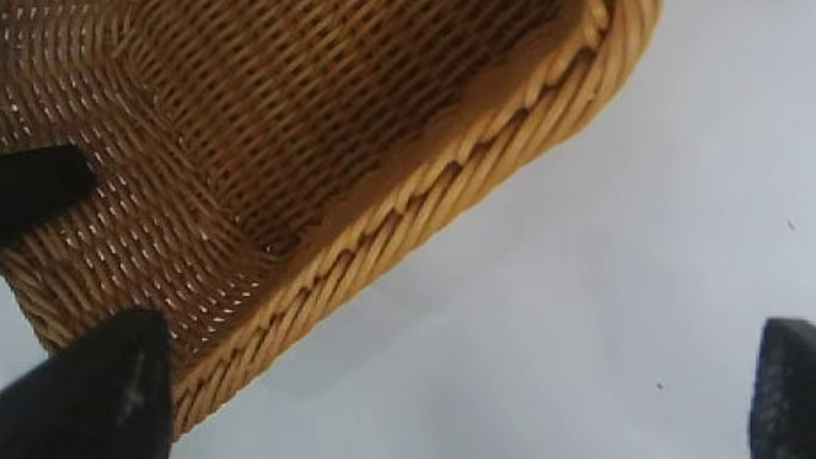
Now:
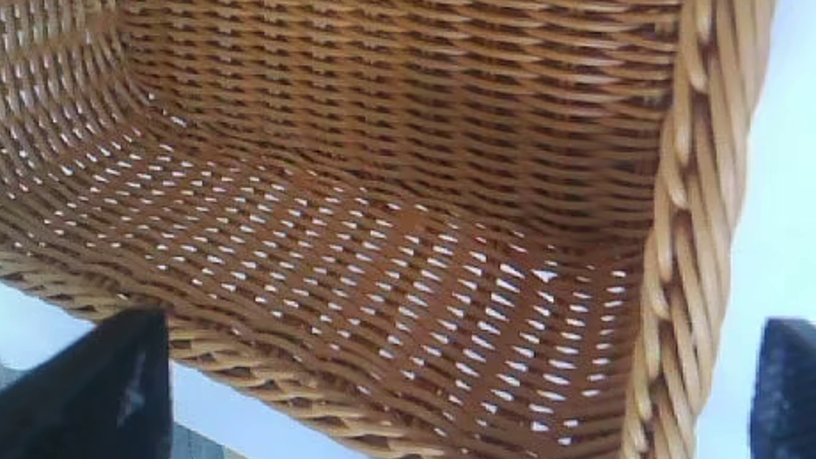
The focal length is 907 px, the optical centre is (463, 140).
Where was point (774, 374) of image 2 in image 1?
on the gripper
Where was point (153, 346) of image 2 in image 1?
on the gripper
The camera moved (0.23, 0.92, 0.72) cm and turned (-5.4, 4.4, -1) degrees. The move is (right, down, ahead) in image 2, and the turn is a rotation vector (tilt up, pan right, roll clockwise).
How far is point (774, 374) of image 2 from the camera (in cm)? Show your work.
In image 1: it moves with the camera, so can't triangulate
Depth ≈ 11.5 cm
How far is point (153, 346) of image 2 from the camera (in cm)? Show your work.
In image 1: it moves with the camera, so can't triangulate
Depth ≈ 11.3 cm
